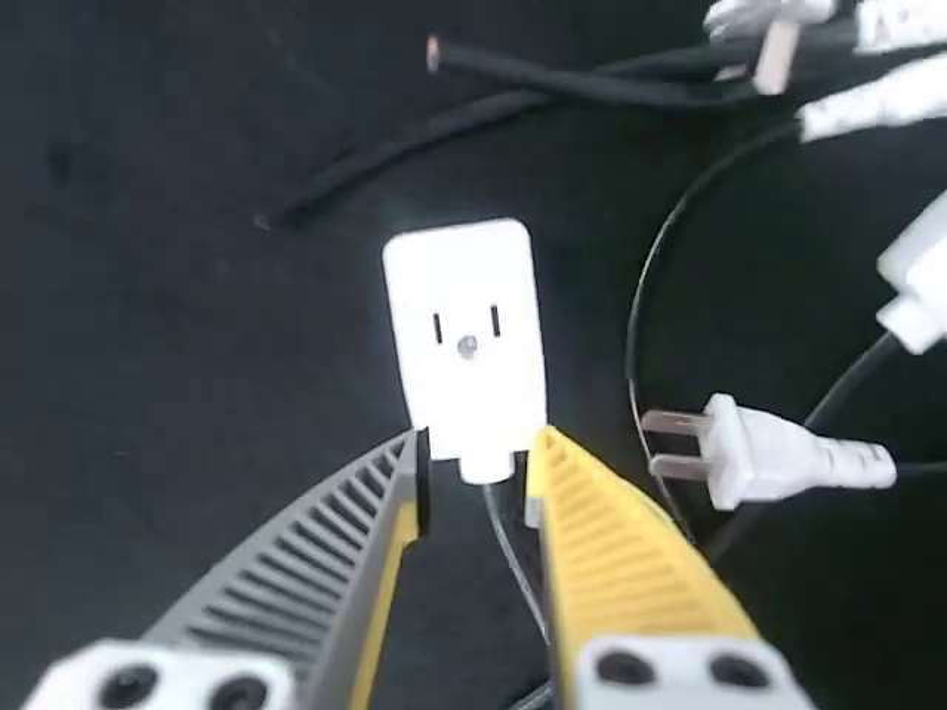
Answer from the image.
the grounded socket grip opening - 3.1cm.
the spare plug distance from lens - 14.4cm.
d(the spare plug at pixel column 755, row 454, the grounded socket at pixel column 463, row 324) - 6.8cm.
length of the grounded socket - 5.6cm.
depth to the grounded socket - 14.1cm.
